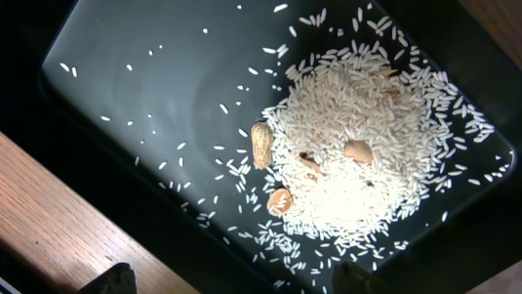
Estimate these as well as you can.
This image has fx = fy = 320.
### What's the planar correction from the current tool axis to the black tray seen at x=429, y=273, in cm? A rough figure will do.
12 cm to the right, 7 cm down

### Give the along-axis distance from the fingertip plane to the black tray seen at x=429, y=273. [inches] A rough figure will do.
3 in

